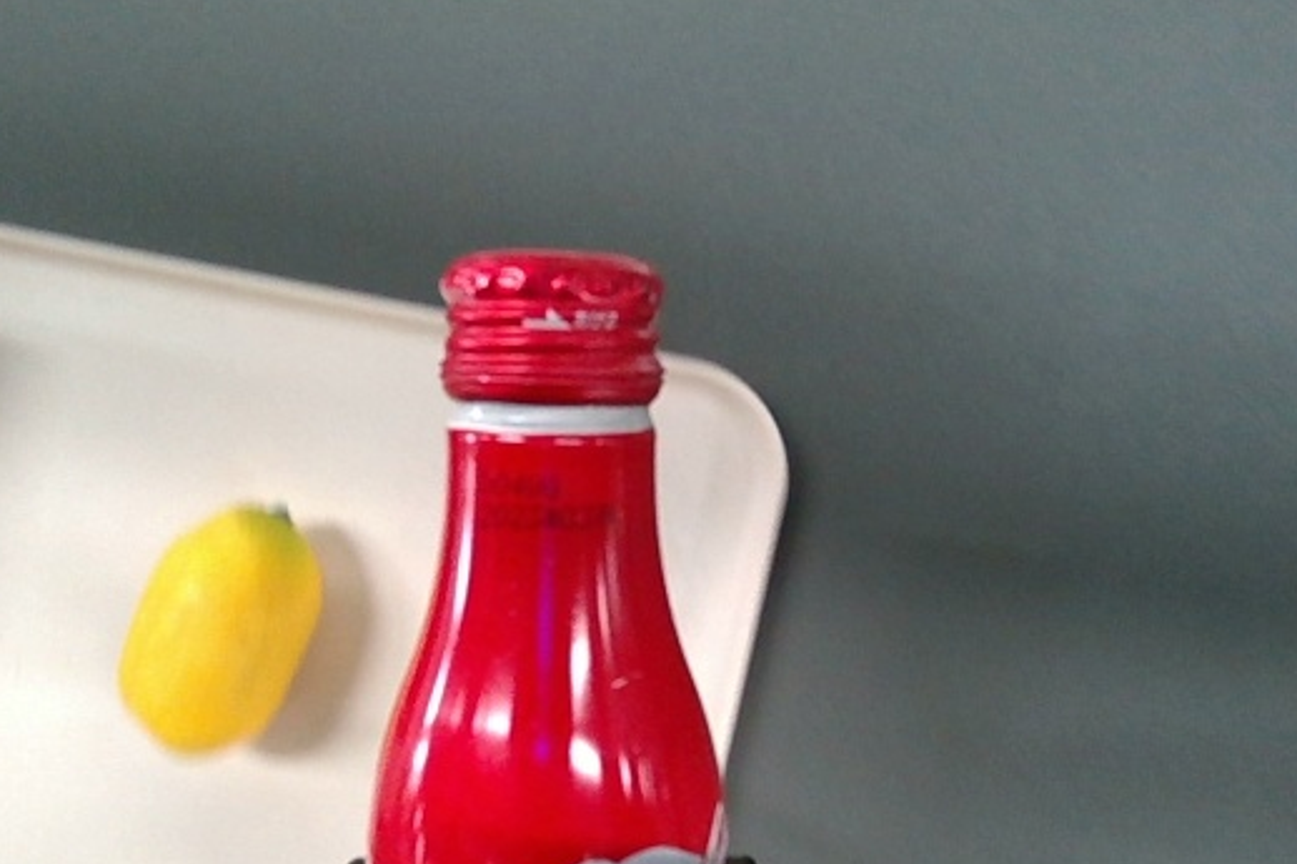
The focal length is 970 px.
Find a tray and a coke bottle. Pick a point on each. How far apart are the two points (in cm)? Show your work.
Tray: at (1, 850), depth ≈ 34.6 cm
Coke bottle: at (547, 817), depth ≈ 11.2 cm
Gap in the image plane ≈ 22.2 cm
Depth gap = 34.6 − 11.2 = 23.4 cm
Total distance = √(gap in the image plane² + depth gap²) = √(22.2² + 23.4²) = 32.3 cm
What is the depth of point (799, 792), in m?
0.32
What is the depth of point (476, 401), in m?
0.11
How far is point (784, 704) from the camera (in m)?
0.32
